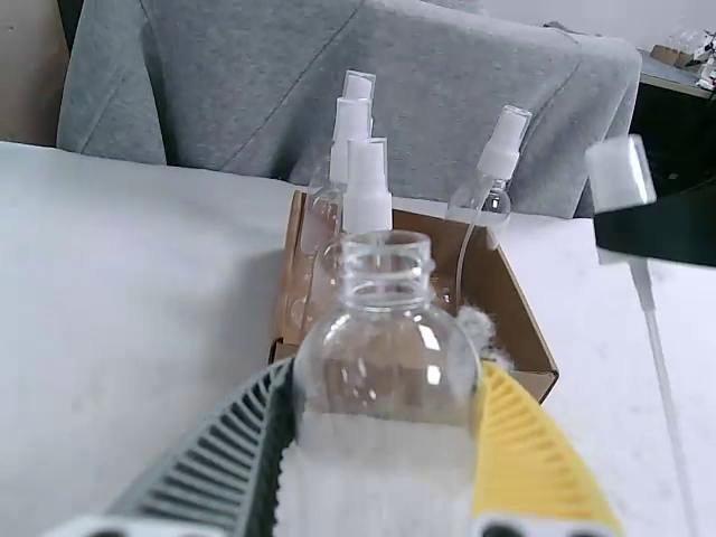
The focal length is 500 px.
Give me the range from the camera to the uncapped bottle at (379,337). Measure in centimeters. Digits only. Answer: 10.9
depth check: the surface at (655,116) vs the surface at (490,113), which is farther Answer: surface at (655,116)
The surface at (399,160) or the surface at (454,265): which one is nearer the camera? Answer: surface at (454,265)
